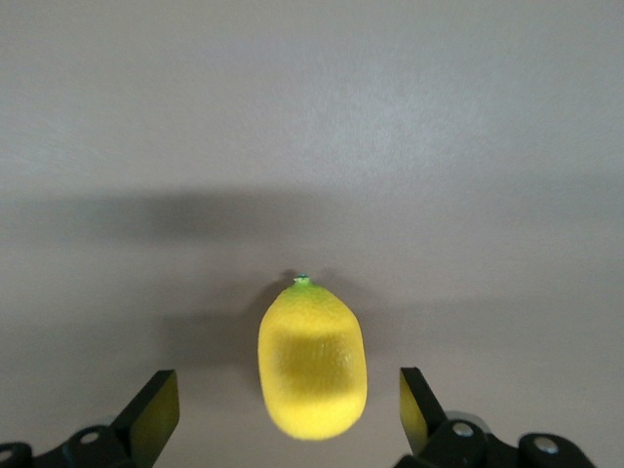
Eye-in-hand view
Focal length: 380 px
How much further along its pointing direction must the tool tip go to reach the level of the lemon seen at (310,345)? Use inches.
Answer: 0.4 in.
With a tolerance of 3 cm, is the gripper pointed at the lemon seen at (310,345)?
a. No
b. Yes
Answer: b
